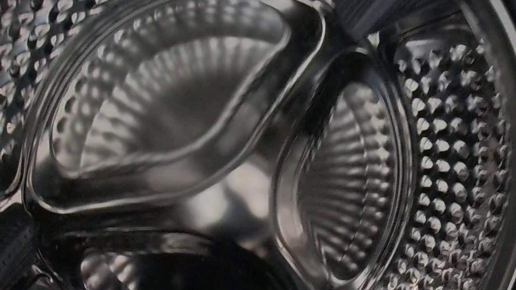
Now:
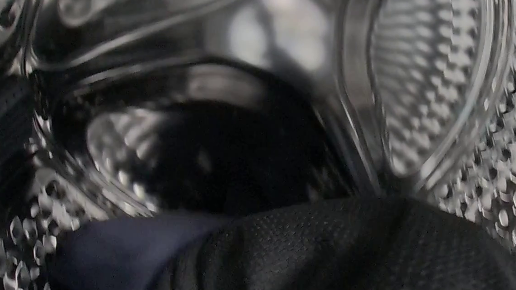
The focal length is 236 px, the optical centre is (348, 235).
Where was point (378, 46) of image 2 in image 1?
[302, 205]
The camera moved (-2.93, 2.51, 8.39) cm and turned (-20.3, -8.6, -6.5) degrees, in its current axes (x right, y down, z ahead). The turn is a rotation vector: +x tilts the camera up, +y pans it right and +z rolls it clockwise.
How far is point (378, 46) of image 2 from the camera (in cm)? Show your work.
Match in image 1: (302, 205)
Lens distortion: too large to triangulate
Depth by eye ≈ 16.1 cm
